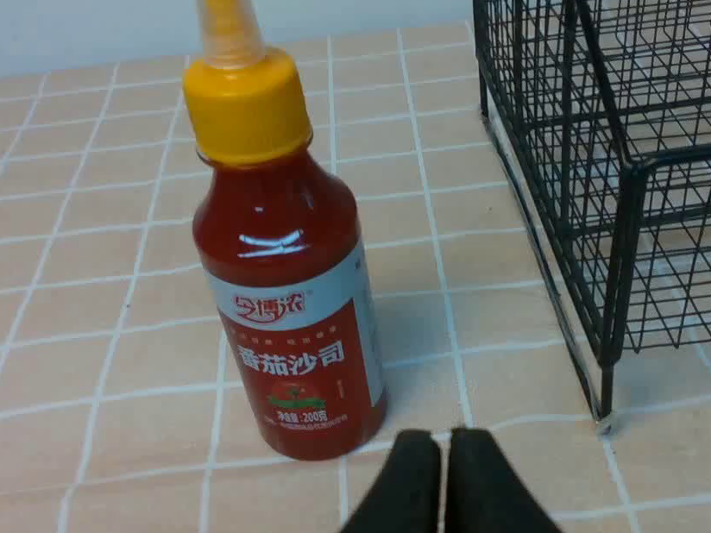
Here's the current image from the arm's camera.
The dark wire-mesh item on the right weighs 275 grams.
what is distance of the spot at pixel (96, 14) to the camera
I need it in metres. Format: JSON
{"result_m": 0.544}
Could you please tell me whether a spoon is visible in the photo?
No, there is no spoon visible in the photo.
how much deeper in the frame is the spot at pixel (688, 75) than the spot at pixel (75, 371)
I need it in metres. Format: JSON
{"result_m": 0.114}
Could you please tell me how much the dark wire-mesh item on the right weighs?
It weighs 275 grams.
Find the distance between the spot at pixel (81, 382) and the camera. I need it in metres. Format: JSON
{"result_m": 0.333}
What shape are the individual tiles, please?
The tiles are rectangular.
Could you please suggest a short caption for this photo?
Red sauce bottle beside a wire basket
